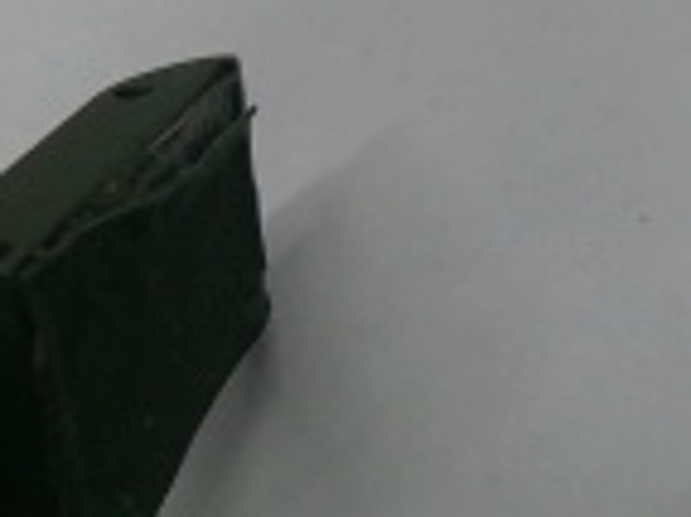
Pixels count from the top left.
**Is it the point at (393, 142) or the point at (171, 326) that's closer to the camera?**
The point at (171, 326).

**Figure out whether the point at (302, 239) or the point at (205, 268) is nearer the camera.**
The point at (205, 268).

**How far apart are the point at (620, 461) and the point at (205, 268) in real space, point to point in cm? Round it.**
4 cm.

